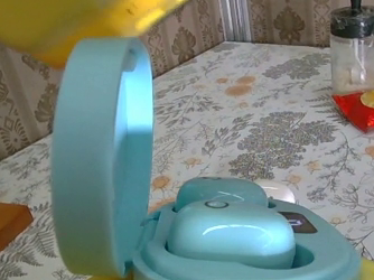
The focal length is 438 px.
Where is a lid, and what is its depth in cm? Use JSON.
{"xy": [97, 159], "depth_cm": 5.5}
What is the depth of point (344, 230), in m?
0.349
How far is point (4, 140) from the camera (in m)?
0.552
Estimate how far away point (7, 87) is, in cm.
54.6
